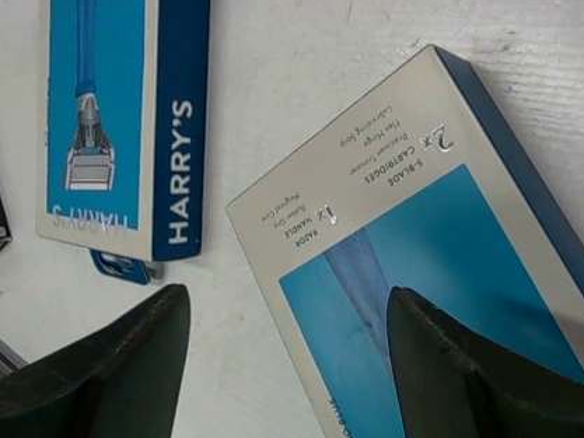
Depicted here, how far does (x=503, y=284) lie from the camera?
17.2 cm

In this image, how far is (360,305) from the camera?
20.4 cm

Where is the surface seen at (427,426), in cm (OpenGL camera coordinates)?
(2.5, -3.8, -10.1)

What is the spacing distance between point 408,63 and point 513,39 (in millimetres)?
43

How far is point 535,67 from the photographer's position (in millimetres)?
194

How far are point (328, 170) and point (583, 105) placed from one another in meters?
0.090

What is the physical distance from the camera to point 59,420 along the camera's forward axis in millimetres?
67

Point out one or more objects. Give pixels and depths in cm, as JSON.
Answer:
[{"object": "blue pack", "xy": [460, 290], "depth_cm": 18.1}, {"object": "table", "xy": [306, 94], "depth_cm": 25.4}]

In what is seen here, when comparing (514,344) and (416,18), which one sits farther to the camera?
(416,18)

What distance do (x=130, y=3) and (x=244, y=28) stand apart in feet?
0.195

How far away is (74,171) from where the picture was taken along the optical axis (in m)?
0.314

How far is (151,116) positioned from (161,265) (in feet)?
0.307

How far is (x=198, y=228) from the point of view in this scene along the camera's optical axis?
11.66 inches

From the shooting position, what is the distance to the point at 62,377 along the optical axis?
0.082 metres

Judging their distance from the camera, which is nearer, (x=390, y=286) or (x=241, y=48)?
(x=390, y=286)

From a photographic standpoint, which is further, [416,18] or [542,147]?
[416,18]

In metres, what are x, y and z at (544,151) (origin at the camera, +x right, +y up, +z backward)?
(0.089, 0.024, -0.194)

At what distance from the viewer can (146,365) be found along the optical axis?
0.105 meters
